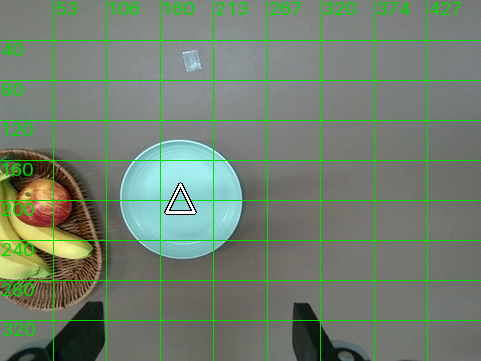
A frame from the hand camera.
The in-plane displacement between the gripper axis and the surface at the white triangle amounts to 0.056 meters left and 0.013 meters up.
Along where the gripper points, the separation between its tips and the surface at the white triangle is 0.376 meters.
